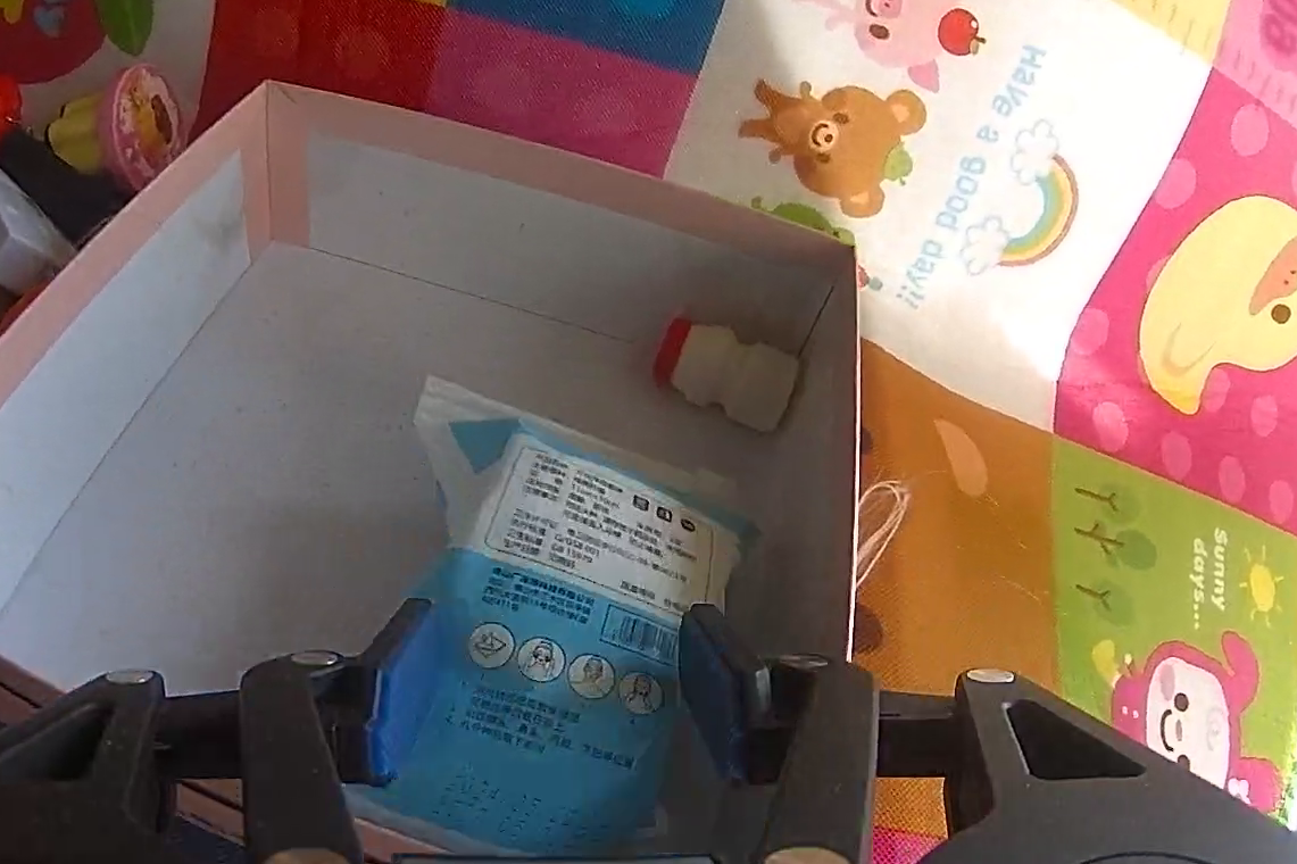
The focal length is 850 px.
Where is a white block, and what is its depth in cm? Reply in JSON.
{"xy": [1, 216], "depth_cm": 22.1}
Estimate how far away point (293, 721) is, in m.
0.079
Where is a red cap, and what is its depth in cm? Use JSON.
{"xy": [673, 351], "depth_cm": 27.6}
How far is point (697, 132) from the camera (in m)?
0.315
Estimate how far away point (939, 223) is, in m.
0.319
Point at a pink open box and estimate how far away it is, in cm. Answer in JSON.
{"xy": [92, 381], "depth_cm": 20.8}
